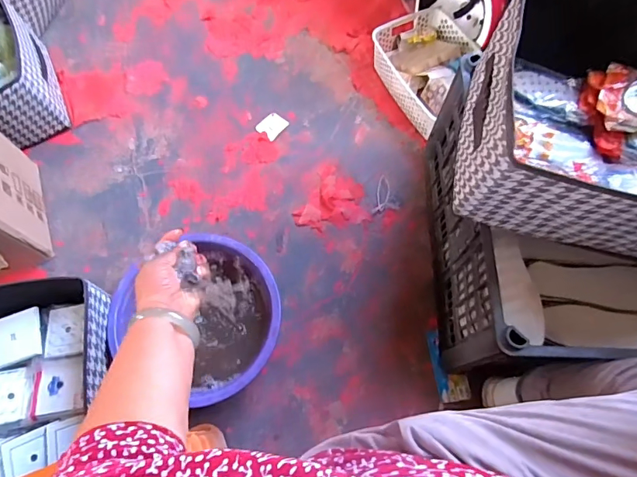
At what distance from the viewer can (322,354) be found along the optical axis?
815 millimetres

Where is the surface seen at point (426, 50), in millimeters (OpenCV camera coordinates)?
(256, -449, 1048)

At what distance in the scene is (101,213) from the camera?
3.047 ft

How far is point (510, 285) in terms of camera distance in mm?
646

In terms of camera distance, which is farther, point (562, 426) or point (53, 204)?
point (53, 204)

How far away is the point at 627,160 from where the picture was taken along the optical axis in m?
0.660

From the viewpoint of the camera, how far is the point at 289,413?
784mm

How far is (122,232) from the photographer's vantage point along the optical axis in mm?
911

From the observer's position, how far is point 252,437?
0.769 m

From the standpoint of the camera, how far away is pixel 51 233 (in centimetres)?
91.5

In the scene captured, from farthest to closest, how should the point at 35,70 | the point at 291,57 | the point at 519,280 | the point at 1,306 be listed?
1. the point at 291,57
2. the point at 35,70
3. the point at 1,306
4. the point at 519,280

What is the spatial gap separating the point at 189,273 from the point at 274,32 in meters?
0.871

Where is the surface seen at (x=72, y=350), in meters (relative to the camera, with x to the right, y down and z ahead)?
(-0.416, 0.189, 0.716)

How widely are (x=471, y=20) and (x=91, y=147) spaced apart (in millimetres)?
975

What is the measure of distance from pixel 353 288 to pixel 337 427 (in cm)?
25.4

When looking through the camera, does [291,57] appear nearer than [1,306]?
No

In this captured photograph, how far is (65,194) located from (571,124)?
99.5 centimetres

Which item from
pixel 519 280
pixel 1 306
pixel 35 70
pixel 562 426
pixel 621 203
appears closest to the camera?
pixel 562 426

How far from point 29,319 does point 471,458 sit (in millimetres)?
741

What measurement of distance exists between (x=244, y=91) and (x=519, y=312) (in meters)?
0.783

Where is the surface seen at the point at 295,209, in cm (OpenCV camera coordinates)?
(-5.1, -6.2, 93.3)

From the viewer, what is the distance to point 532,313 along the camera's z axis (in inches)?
24.60

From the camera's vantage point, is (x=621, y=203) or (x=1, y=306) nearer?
(x=621, y=203)
